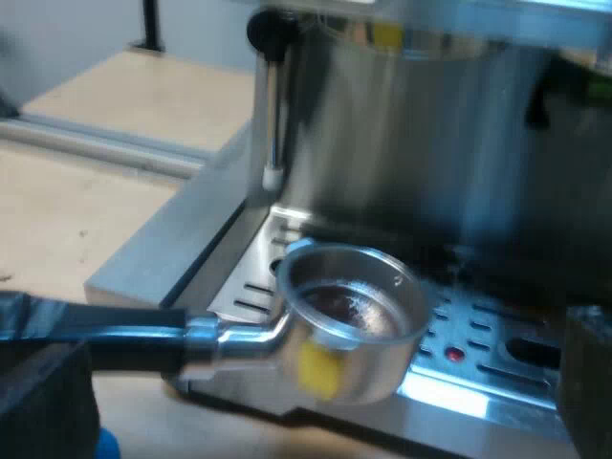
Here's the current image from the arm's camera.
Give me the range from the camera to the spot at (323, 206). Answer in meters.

0.406 m.

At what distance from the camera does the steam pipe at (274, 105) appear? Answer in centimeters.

36.6 cm.

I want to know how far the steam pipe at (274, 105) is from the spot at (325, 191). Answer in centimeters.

6.9 cm.

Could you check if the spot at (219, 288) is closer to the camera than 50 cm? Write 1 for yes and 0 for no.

1

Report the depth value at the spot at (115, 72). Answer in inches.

29.2 in.

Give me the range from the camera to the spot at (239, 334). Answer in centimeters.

21.4 cm.

